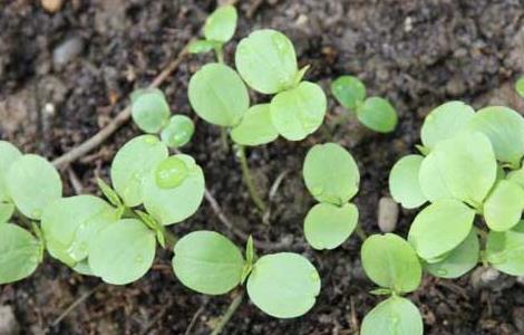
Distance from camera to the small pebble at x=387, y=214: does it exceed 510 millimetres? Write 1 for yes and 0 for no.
0

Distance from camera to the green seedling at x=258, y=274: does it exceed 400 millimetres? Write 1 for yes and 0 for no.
0

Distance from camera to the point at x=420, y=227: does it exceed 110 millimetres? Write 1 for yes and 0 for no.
1

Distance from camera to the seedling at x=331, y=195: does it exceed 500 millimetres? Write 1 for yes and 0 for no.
0

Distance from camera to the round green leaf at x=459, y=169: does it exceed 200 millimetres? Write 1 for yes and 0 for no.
1

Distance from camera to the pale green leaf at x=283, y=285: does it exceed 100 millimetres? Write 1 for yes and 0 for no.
1

